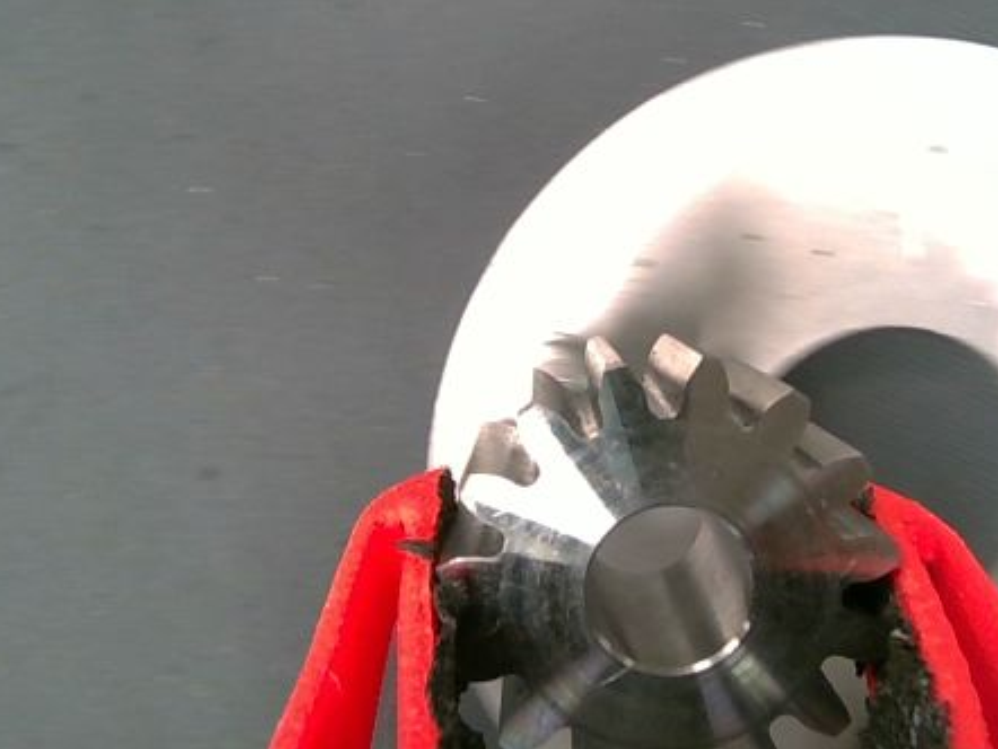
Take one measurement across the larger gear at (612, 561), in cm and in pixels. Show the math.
Real size ≈ 4.1 cm
Endpoints: (460, 503), (871, 660)
Size in the image = sqrt((871 - 460)^2 + (660 - 503)^2) = 440 px
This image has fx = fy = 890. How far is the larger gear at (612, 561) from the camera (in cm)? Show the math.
Distance = focal length * real size / size in the image = 890 * 4.1 / 440 = 8.3 cm
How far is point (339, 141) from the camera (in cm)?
13.8
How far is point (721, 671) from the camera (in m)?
0.078
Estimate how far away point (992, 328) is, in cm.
13.4
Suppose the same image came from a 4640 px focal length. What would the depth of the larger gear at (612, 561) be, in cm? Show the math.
Distance = focal length * real size / size in the image = 4640 * 4.1 / 440 = 43.2 cm
